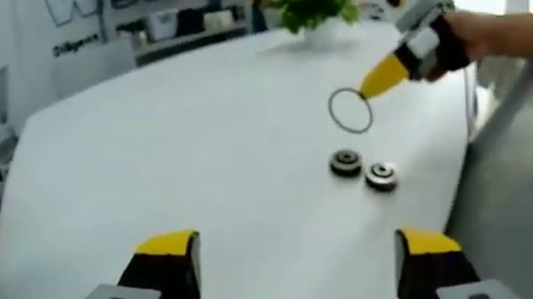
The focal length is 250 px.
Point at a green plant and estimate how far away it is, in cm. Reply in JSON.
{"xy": [305, 0], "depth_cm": 86.0}
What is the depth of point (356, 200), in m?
0.28
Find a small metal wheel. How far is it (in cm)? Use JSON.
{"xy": [345, 164], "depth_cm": 31.1}
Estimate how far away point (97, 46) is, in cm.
189.5
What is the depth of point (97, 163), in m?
0.36
